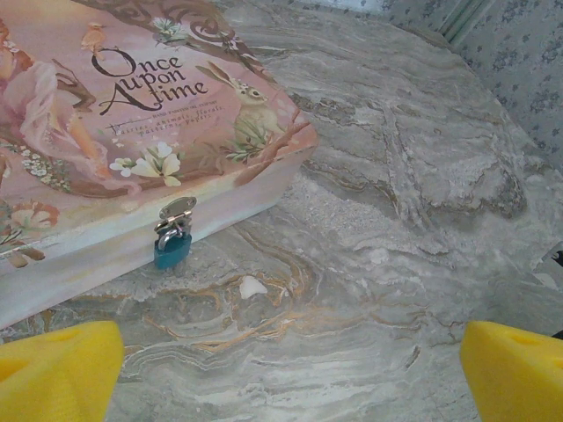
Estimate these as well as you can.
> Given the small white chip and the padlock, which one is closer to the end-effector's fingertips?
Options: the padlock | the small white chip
the padlock
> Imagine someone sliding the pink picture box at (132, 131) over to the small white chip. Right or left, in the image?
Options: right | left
right
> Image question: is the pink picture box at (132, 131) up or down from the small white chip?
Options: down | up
up
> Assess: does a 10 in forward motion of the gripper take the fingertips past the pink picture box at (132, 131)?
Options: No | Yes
Yes
